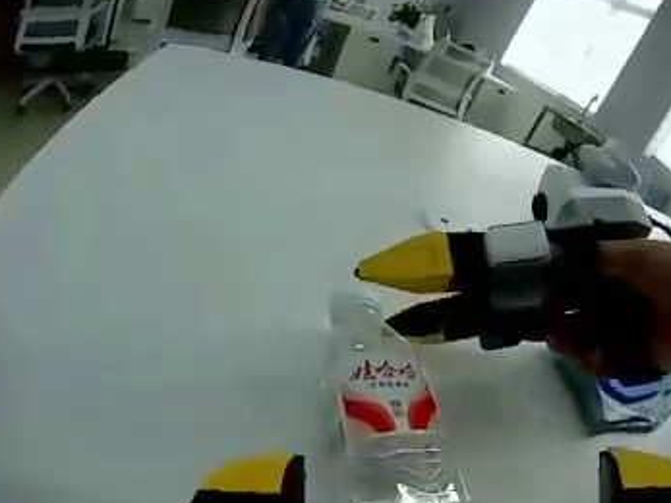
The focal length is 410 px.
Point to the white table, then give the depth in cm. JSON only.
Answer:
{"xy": [151, 244], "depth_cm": 29.5}

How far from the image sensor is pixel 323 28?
2895 mm

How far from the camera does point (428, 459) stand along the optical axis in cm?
15.9

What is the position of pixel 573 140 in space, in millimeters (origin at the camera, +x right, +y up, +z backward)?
(1756, 895, -2638)

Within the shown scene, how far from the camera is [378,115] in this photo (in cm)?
76.4

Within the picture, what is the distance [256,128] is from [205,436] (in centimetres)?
42.2

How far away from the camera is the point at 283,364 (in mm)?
246

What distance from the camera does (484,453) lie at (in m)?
0.22

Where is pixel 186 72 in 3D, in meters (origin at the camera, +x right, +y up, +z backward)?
(-0.284, 0.311, -0.646)

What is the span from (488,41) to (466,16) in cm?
85.6

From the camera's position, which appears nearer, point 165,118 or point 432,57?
point 165,118

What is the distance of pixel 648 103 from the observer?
2.22m

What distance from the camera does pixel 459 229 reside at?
0.47m

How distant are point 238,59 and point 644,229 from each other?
85.0cm

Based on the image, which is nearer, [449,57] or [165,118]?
[165,118]

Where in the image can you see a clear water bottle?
(387,434)

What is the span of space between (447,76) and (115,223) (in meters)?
2.96

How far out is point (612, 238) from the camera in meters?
0.20

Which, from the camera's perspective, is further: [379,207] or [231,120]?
[231,120]
